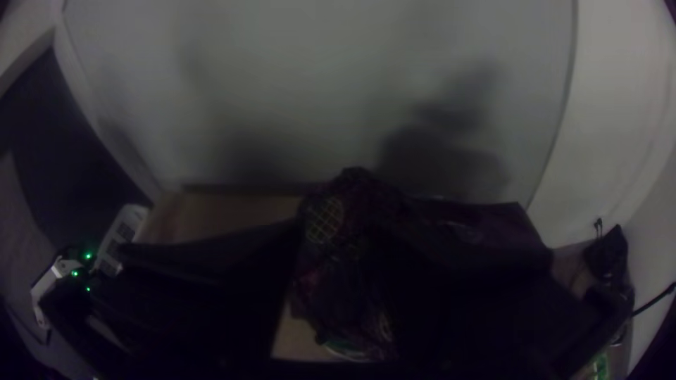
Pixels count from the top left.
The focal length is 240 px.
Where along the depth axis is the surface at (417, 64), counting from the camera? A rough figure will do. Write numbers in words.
Eighteen inches.
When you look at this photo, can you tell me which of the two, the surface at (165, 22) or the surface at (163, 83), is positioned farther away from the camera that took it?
The surface at (163, 83).
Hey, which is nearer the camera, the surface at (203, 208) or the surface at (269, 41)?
The surface at (269, 41).
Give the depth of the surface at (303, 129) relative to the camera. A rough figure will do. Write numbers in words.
Twenty-five inches.
